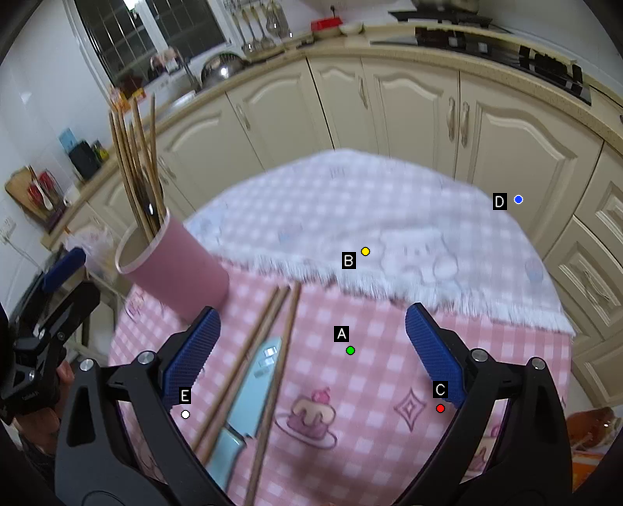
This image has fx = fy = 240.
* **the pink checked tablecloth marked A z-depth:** 7.2 in.
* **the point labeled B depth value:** 9.3 in.
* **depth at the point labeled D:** 18.9 in.
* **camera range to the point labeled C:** 5.1 in.
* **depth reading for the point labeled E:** 6.8 in.
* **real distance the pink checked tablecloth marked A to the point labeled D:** 25.5 in.
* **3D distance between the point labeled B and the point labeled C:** 6.5 in.
